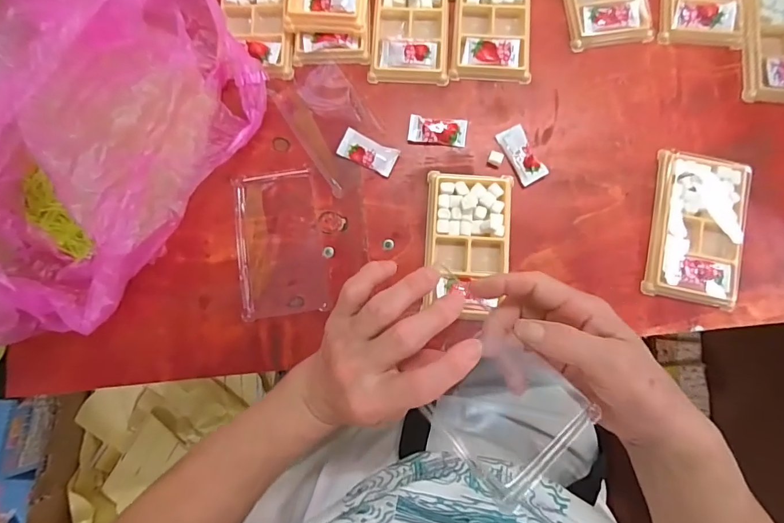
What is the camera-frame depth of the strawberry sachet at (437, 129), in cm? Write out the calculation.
Edge pixels: (408, 128), (466, 135)
True size across the view ≈ 5.8 cm
Size in pixels = √((466 - 408)² + (135 - 128)²) = 58 px
Focal length ≈ 430 px
Distance = focal length · true size / size in pixels = 430 · 5.8 / 58 = 43.0 cm
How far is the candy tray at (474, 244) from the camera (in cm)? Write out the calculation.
Edge pixels: (471, 174), (465, 319)
True size across the view ≈ 13.6 cm
Size in pixels = √((471 - 465)² + (319 - 174)²) = 145 px
Distance = focal length · true size / size in pixels = 430 · 13.6 / 145 = 40.3 cm
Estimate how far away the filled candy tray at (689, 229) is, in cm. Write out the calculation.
Edge pixels: (706, 157), (688, 301)
True size across the view ≈ 13.4 cm
Size in pixels = √((706 - 688)² + (301 - 157)²) = 145 px
Distance = focal length · true size / size in pixels = 430 · 13.4 / 145 = 39.7 cm
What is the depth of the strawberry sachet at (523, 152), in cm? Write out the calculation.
Edge pixels: (508, 128), (537, 181)
True size across the view ≈ 5.9 cm
Size in pixels = √((537 - 508)² + (181 - 128)²) = 60 px
Distance = focal length · true size / size in pixels = 430 · 5.9 / 60 = 42.3 cm
